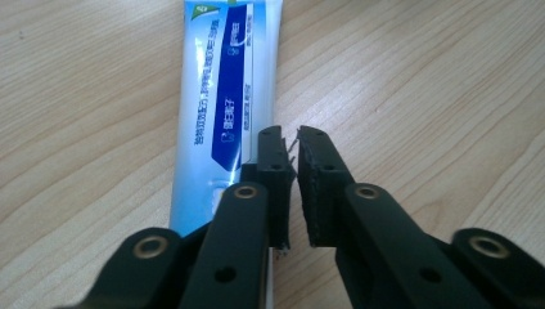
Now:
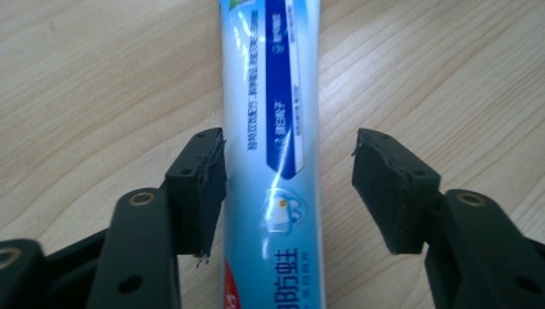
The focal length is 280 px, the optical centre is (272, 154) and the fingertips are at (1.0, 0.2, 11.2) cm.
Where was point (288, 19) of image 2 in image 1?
[247, 26]
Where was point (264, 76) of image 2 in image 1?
[217, 76]
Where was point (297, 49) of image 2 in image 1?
[252, 52]
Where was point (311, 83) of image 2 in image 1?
[265, 82]
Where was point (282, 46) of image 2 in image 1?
[237, 49]
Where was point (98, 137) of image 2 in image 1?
[56, 139]
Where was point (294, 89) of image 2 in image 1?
[246, 87]
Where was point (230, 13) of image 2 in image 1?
[192, 22]
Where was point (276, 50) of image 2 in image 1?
[231, 53]
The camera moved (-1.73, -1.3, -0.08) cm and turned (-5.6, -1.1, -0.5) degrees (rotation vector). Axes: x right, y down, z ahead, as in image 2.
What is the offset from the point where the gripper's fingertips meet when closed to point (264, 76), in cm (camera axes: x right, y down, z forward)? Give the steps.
Same point in image 1: (217, 76)
Lens distortion: small
Corrected for the turn = (217, 76) rotated by (5.6, 1.1, 0.5) degrees = (222, 45)
Shift in x = 222 - 264 = -42 px
Pixels from centre = 222 - 272 = -50 px
Depth = (focal length × move right - pixels from centre × move ahead) / shift = (280 × (-1.73) - (-50) × (-0.08)) / (-42) = (-484.4 - 4) / (-42) = -488.4 / (-42) = 11.6 cm
Right of the camera = (x - centre x) × depth / focal length = (264 - 272) × 11.6 / 280 = -0.3 cm
Down from the camera = (y - centre y) × depth / focal length = (76 - 154) × 11.6 / 280 = -3.2 cm
From the fingertips = (right, down, depth) - fingertips = (-0.3, -3.2, 11.6) - (1.0, 0.2, 11.2) = (-1.3, -3.4, 0.4) cm
Between the fingers? no
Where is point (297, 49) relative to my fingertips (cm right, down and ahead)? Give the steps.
Same point in image 1: (252, 52)
Lens distortion: small
Corrected for the turn = (252, 52) rotated by (5.6, 1.1, 0.5) degrees = (258, 20)
Shift in x = 258 - 297 = -39 px
Pixels from centre = 258 - 272 = -14 px
Depth = (focal length × move right - pixels from centre × move ahead) / shift = (280 × (-1.73) - (-14) × (-0.08)) / (-39) = (-484.4 - 1.12) / (-39) = -485.52 / (-39) = 12.4 cm
Right of the camera = (x - centre x) × depth / focal length = (297 - 272) × 12.4 / 280 = 1.1 cm
Down from the camera = (y - centre y) × depth / focal length = (49 - 154) × 12.4 / 280 = -4.7 cm
From the fingertips = (right, down, depth) - fingertips = (1.1, -4.7, 12.4) - (1.0, 0.2, 11.2) = (0.1, -4.9, 1.2) cm
Between the fingers? no
